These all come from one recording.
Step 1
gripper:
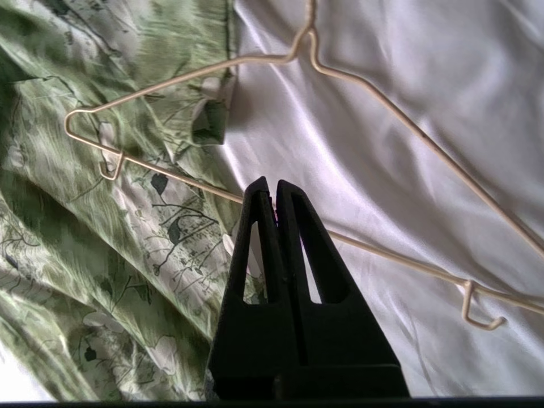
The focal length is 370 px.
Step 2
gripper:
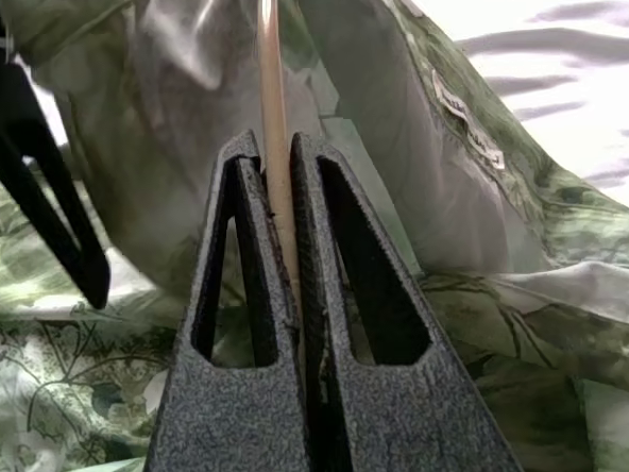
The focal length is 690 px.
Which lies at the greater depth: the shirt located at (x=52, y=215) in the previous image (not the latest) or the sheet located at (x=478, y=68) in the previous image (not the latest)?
That's the shirt.

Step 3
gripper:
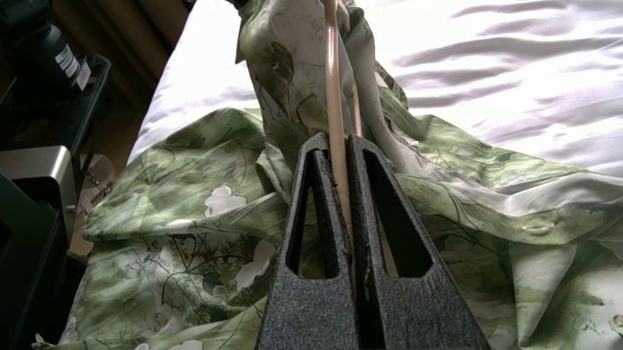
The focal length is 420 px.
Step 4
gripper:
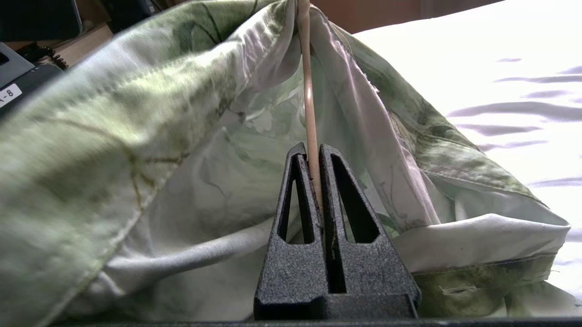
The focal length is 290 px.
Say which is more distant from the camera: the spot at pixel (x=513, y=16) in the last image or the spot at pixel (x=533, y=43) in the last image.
The spot at pixel (x=513, y=16) in the last image is the more distant one.

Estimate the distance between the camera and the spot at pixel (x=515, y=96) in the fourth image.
Approximately 36.6 cm.

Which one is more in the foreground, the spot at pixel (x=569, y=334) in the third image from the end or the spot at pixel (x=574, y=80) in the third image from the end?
I'd say the spot at pixel (x=569, y=334) in the third image from the end.

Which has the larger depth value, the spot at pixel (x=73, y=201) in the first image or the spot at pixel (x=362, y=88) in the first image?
The spot at pixel (x=73, y=201) in the first image, it's more distant.

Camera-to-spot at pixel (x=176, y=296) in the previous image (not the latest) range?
Its depth is about 35.7 cm.

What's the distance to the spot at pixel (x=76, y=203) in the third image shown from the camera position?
55.6 cm from the camera.

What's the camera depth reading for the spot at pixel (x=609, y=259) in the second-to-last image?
Approximately 23.5 cm.

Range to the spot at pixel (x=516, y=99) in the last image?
36.2 cm from the camera.

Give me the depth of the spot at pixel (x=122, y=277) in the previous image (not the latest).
Depth: 39.2 cm.

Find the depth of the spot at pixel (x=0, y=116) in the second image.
18.8 cm.

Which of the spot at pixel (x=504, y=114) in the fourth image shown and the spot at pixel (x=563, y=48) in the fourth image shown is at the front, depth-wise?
the spot at pixel (x=504, y=114) in the fourth image shown

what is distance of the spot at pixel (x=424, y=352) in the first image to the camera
Somewhere near 26.8 cm.

